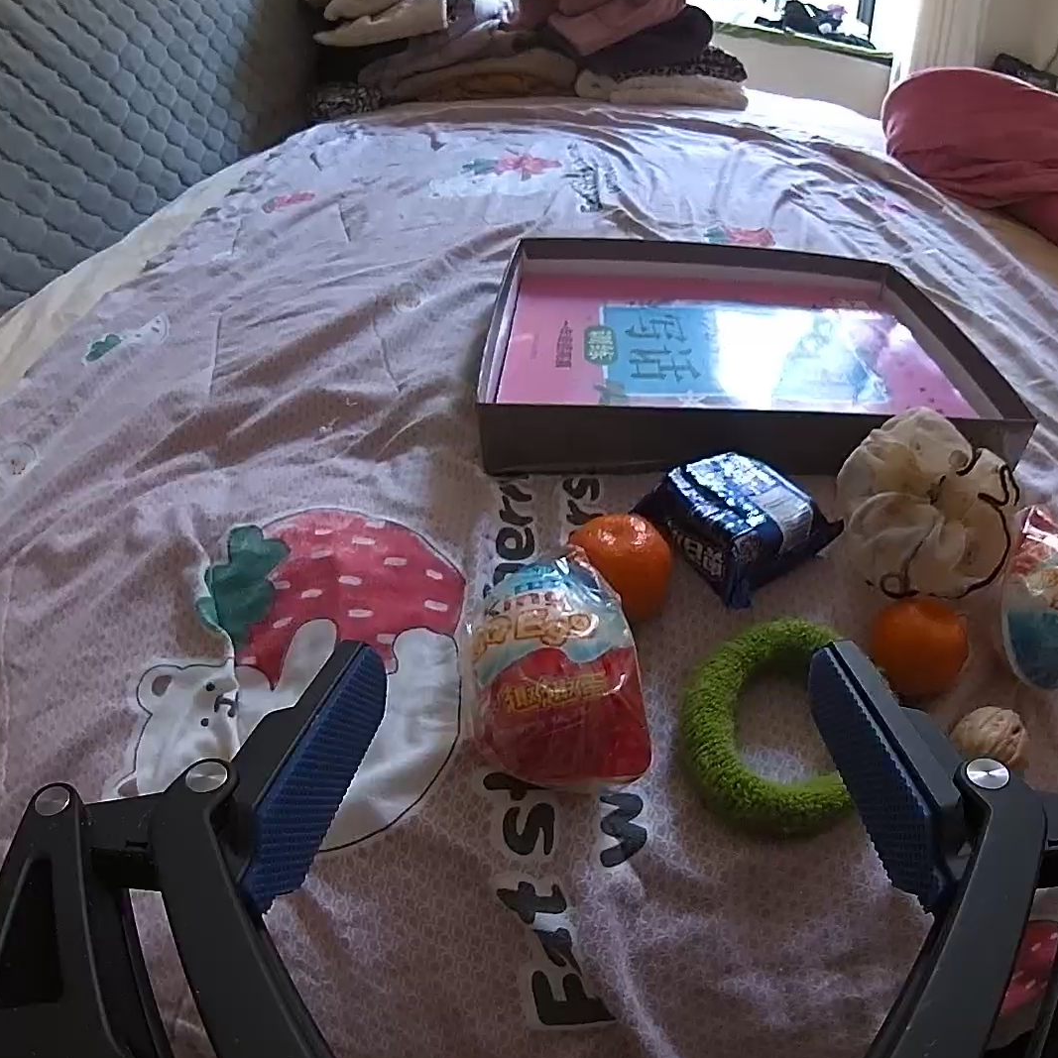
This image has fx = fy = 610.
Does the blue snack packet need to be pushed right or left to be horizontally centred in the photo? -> left
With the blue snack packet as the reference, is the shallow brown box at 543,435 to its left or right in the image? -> left
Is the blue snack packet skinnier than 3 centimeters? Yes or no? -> no
